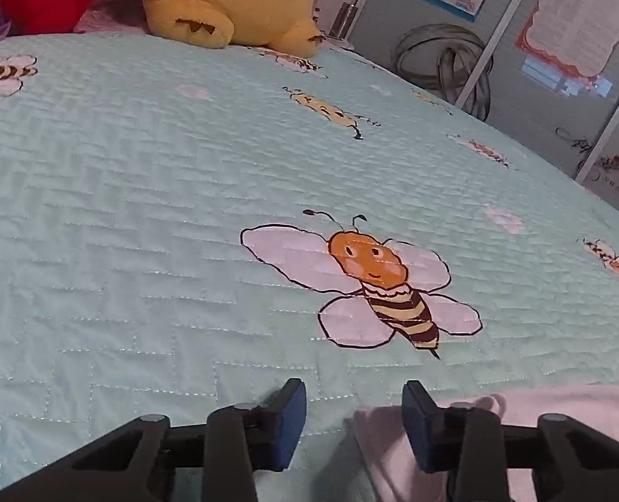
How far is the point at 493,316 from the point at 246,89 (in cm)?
37.5

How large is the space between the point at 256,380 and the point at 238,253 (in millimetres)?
78

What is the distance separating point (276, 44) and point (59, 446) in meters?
0.815

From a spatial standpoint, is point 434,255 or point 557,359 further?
point 434,255

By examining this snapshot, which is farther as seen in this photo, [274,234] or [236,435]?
[274,234]

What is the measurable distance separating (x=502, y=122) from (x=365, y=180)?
1758 millimetres

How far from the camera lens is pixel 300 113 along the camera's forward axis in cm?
46.4

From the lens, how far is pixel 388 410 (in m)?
0.165

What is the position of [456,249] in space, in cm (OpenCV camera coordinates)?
(11.4, -0.2, 31.8)

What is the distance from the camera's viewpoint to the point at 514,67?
1681 mm

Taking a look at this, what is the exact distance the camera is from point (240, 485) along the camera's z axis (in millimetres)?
67

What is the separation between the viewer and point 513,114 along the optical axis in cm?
176.5

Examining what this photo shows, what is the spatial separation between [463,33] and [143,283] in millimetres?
2017

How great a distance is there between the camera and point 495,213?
1.444 ft

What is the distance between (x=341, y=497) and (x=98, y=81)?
0.398 meters

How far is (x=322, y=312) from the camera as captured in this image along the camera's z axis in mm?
202

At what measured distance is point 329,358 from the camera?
0.590ft

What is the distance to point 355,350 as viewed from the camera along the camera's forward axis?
18.9 centimetres

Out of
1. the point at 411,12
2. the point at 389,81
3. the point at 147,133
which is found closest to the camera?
the point at 147,133

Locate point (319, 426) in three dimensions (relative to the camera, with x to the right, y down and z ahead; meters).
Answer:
(0.003, 0.065, 0.149)

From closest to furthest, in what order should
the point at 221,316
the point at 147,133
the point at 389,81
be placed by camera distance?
the point at 221,316 < the point at 147,133 < the point at 389,81

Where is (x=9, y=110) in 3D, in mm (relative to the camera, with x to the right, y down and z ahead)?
(-233, -112, 255)

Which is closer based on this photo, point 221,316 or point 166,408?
point 166,408
